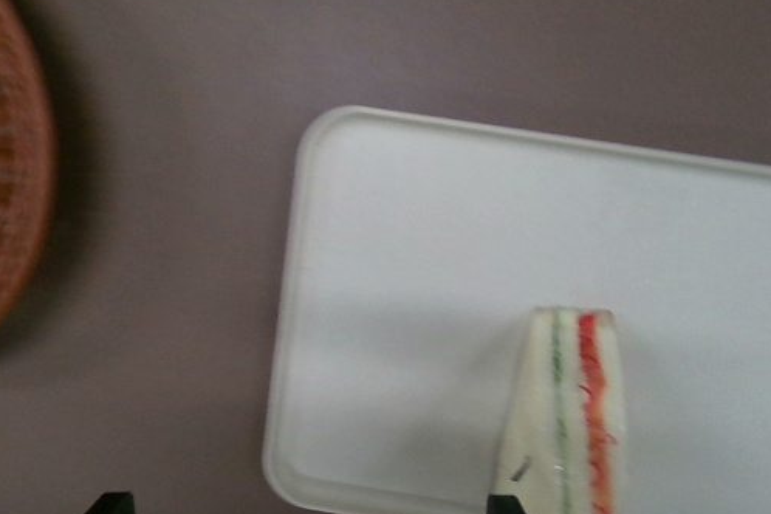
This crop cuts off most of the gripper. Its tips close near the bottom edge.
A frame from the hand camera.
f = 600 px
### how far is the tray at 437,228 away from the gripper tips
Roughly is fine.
9 in

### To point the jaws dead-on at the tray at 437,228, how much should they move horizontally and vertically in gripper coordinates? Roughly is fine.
right: 2 in; up: 3 in

